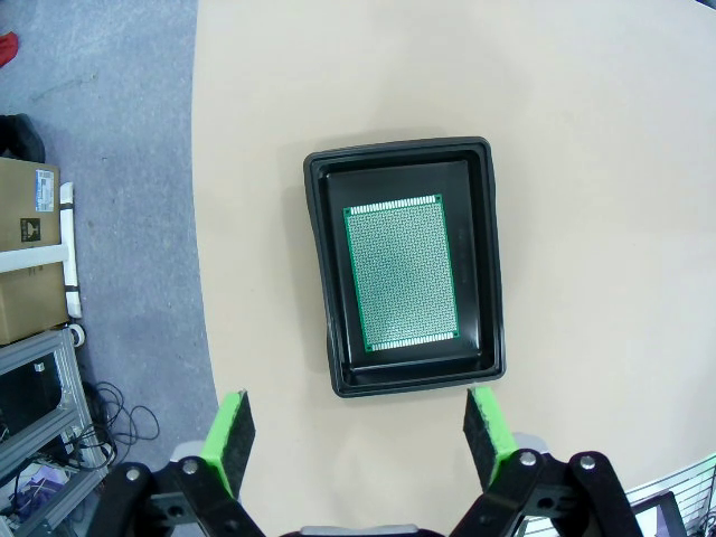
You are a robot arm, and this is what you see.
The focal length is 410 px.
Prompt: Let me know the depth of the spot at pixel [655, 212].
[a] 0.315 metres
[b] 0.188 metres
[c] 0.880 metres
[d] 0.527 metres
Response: a

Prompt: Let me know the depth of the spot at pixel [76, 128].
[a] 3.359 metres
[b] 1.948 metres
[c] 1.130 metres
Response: c

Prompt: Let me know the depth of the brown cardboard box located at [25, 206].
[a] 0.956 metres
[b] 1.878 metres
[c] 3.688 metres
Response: a

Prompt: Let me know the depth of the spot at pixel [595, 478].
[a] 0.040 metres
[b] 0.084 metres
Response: b

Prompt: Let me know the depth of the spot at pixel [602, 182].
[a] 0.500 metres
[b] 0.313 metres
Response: b

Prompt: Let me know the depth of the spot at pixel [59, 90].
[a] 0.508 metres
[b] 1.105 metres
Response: b

